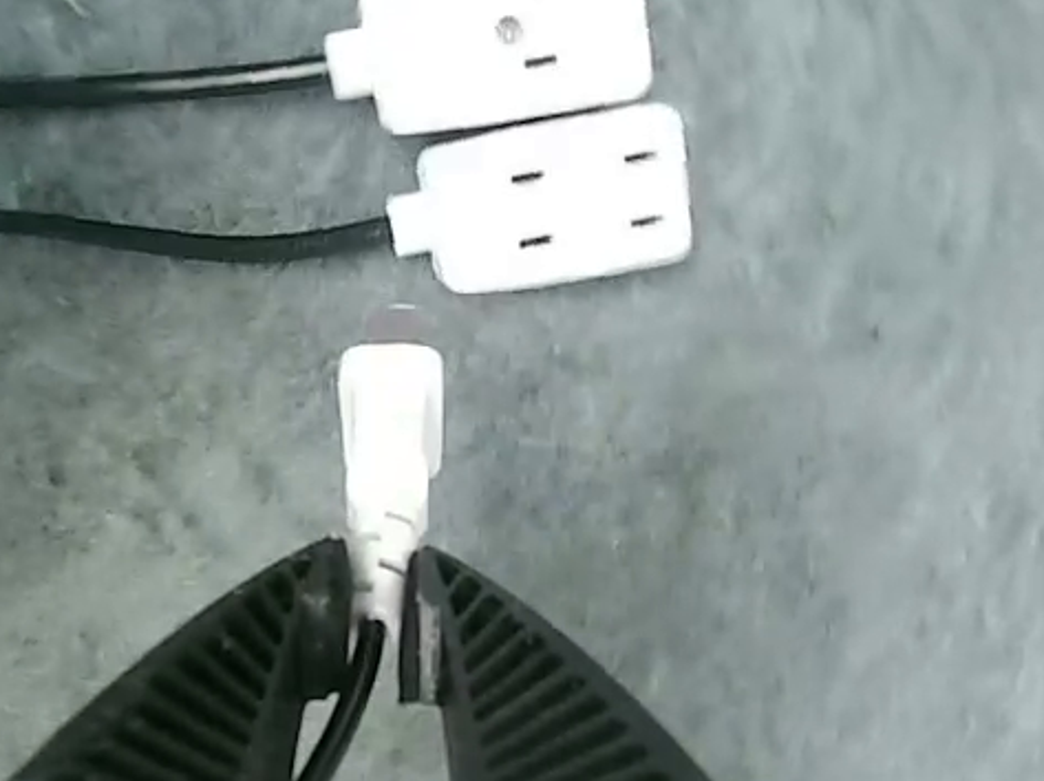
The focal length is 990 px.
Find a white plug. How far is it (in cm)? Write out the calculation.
Pixel: (513, 29)
Edge pixels: (330, 63), (645, 6)
Size in pixels = sqrt((645 - 330)^2 + (63 - 6)^2) = 320 px
True size: about 5.8 cm
Distance = focal length * true size / size in pixels = 990 * 5.8 / 320 = 17.9 cm
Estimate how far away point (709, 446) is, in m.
0.228
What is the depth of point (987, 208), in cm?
22.6
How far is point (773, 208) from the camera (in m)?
0.217
